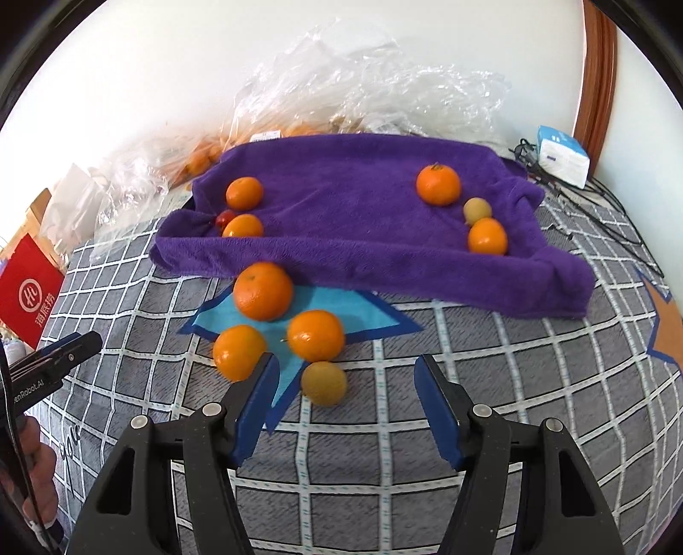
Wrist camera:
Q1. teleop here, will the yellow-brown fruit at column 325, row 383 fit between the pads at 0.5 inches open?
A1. no

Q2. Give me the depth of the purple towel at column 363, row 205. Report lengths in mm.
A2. 236 millimeters

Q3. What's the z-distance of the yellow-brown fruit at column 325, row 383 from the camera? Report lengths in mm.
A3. 128 millimeters

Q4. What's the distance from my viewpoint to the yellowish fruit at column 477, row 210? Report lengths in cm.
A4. 19.5 centimeters

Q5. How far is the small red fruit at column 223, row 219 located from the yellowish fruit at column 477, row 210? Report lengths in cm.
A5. 22.4 centimeters

